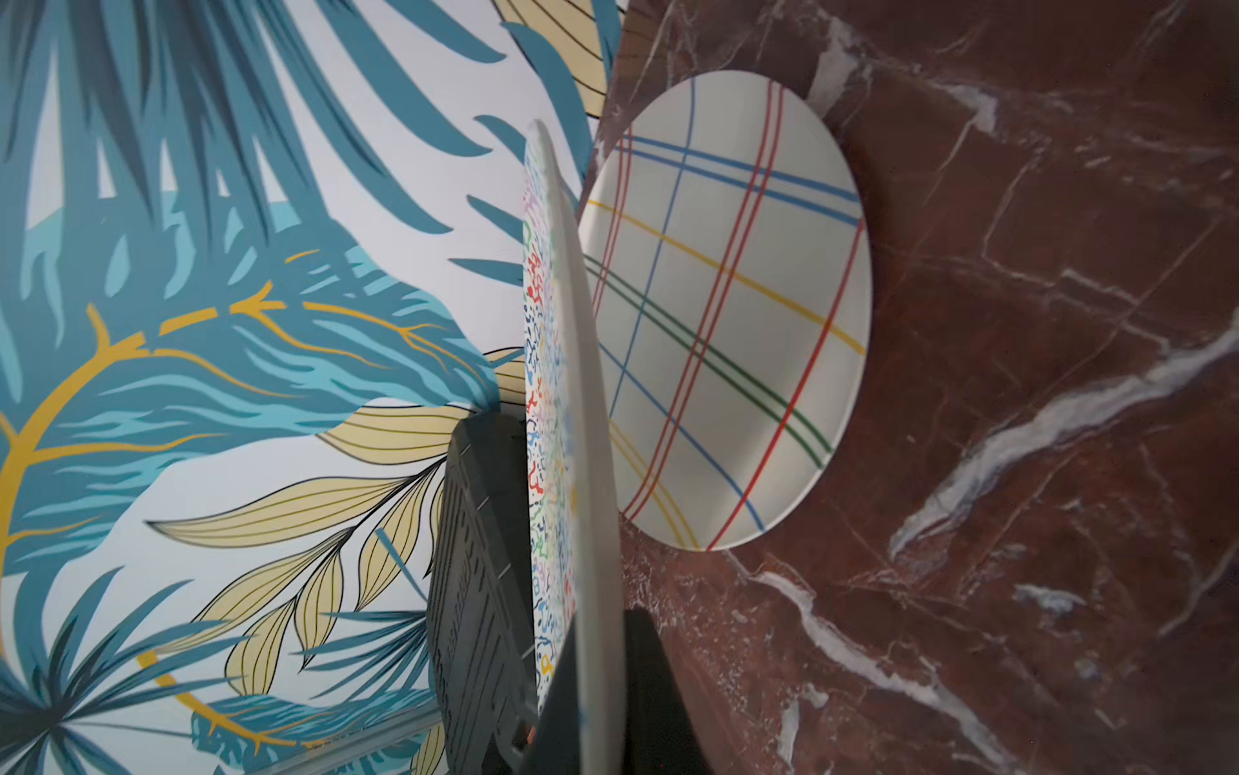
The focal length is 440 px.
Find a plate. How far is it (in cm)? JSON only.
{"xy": [725, 240], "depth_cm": 23.5}
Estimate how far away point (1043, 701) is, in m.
0.137
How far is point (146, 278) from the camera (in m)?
0.314
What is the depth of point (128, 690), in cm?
50.9
